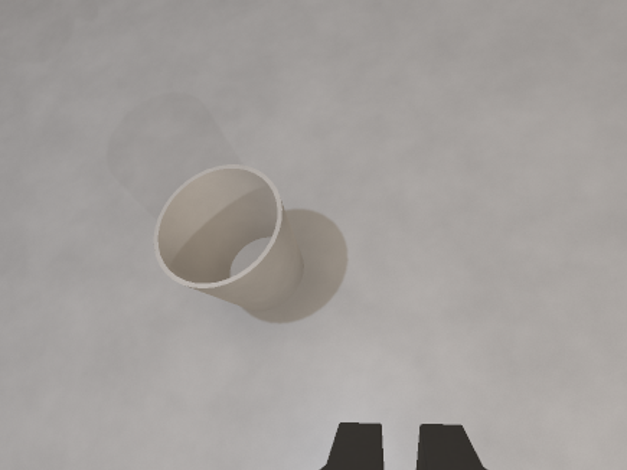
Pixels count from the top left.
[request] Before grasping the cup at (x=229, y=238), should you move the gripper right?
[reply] no
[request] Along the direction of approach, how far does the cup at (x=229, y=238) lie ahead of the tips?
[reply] The cup at (x=229, y=238) is 29.3 cm ahead.
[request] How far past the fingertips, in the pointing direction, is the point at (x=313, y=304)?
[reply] Still 25.8 cm.
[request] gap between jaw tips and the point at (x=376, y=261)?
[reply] It's 28.6 cm.
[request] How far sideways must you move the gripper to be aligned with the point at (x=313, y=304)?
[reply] Best guess: 3.9 cm to the left.
